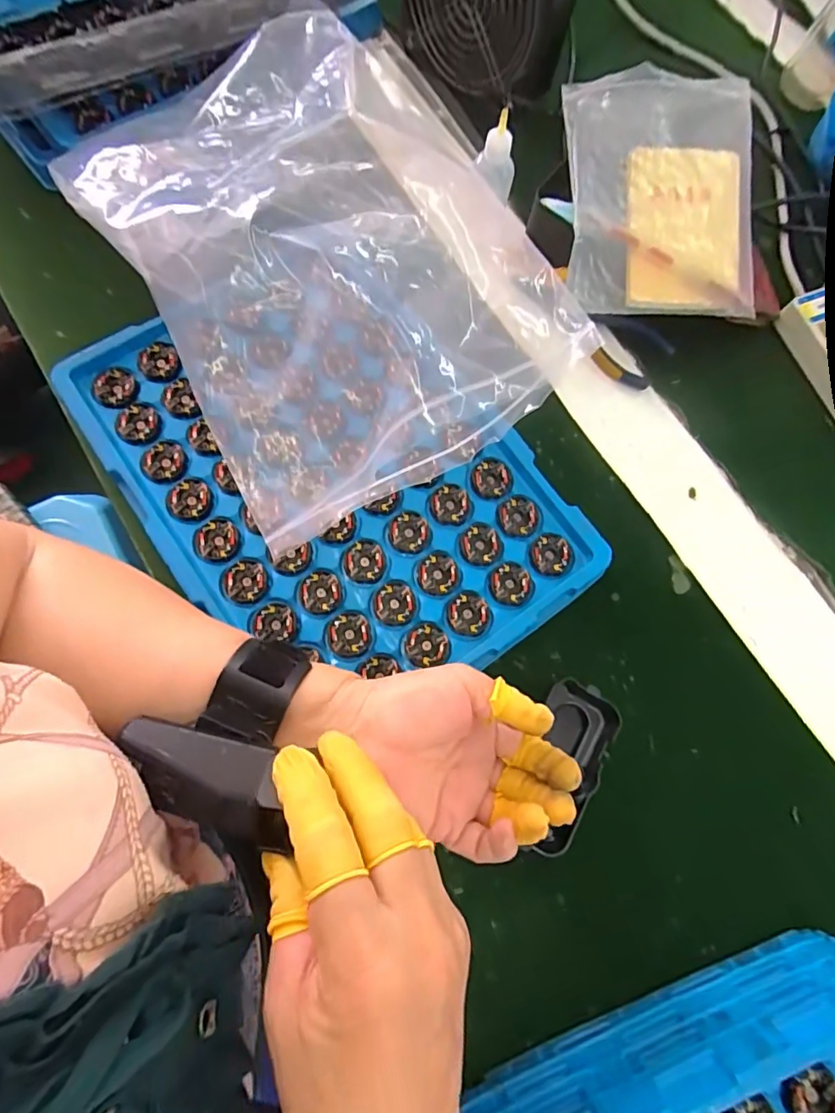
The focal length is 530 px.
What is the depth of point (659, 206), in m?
0.41
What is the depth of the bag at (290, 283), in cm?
40.1
